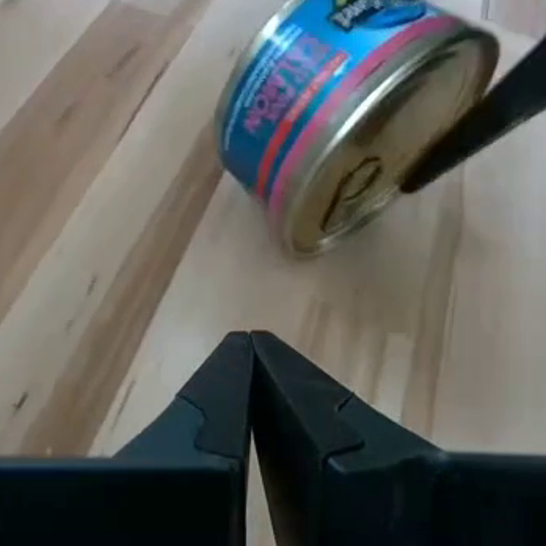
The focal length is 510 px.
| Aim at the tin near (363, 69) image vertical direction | Up |
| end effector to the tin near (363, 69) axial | 1.7 in |
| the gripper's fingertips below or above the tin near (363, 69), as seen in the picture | Below |
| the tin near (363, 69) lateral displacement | Right by 1.2 in |
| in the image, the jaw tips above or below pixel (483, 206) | Below |
